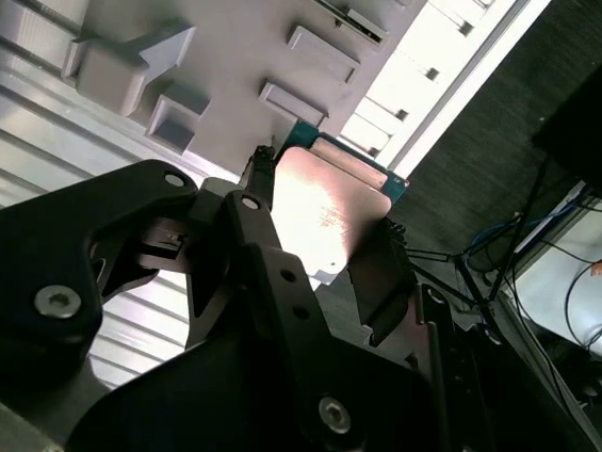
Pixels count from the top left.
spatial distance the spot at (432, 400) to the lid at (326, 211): 3.4 inches.
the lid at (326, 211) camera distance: 6.1 inches.
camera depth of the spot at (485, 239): 50.0 inches.
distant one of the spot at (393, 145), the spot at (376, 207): The spot at (393, 145).
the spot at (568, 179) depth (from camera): 51.2 inches.
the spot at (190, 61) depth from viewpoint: 13.2 inches.
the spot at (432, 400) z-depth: 3.2 inches.
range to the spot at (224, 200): 4.4 inches.
